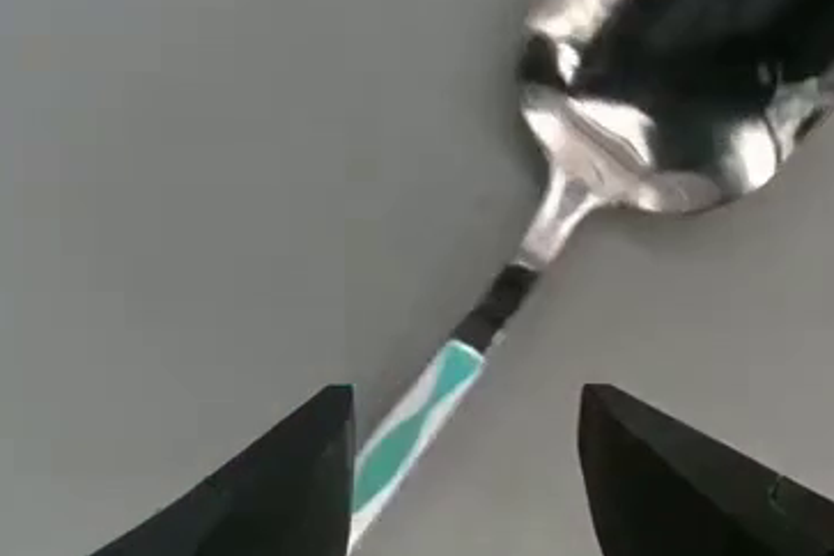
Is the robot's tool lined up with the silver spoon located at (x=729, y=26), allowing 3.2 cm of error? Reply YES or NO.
NO.

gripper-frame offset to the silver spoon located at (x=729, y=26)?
3.3 cm to the right, 5.4 cm up and 1.3 cm forward.

